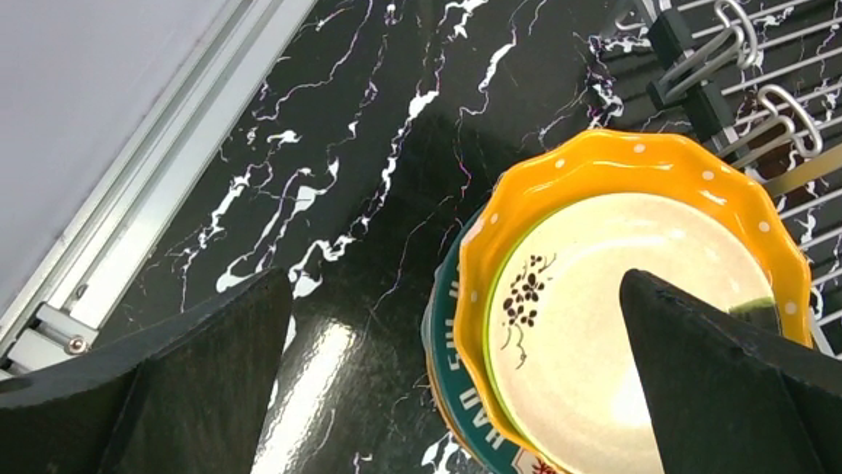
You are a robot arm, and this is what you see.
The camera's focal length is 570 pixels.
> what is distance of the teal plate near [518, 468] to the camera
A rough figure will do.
approx. 12 inches
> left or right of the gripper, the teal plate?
right
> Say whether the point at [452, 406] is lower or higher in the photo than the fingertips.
lower
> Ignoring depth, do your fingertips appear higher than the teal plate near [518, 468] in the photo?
yes
